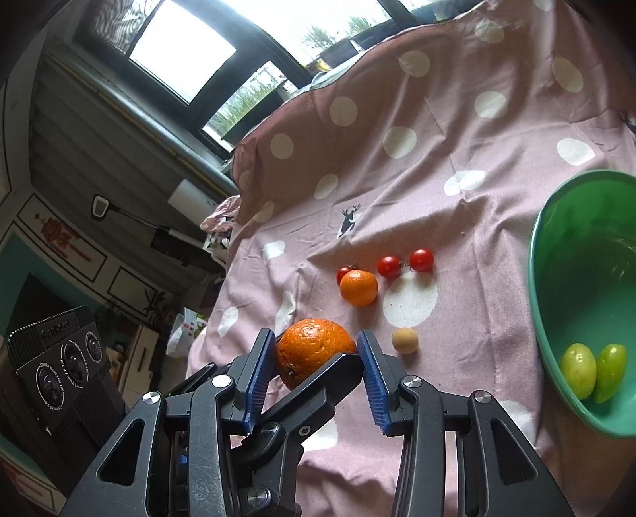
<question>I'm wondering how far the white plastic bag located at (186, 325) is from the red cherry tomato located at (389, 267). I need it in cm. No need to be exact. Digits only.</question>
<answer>97</answer>
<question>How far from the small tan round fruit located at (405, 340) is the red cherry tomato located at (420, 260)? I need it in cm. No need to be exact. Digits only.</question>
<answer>9</answer>
